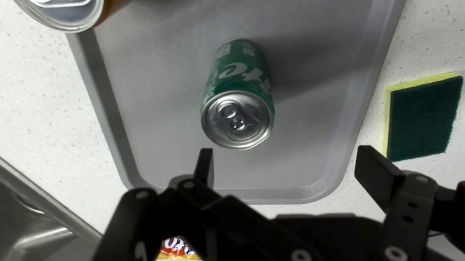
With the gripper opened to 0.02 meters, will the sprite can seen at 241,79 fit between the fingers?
no
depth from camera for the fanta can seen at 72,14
0.152 meters
